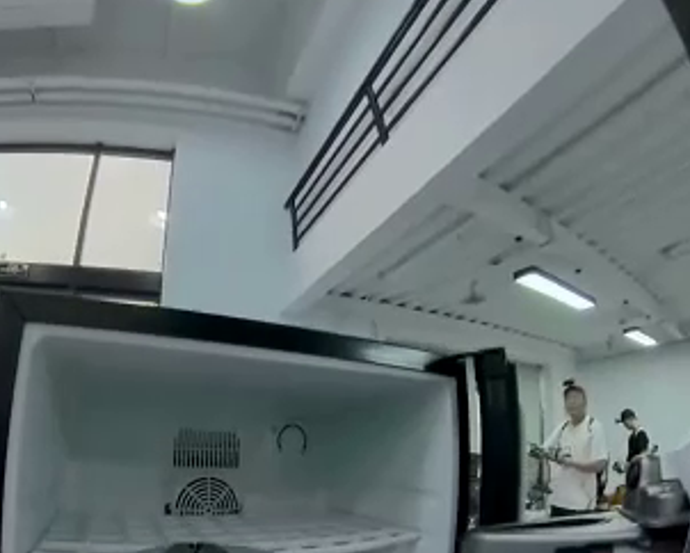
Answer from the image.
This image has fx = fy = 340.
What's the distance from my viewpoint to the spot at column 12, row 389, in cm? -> 12.5 cm
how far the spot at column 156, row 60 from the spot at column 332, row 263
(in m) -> 2.976 m
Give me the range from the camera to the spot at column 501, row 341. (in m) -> 4.538 m
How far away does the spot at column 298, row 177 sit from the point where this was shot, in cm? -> 385.5 cm
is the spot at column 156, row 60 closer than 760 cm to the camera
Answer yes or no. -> yes
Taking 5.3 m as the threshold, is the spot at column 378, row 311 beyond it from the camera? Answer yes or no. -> no
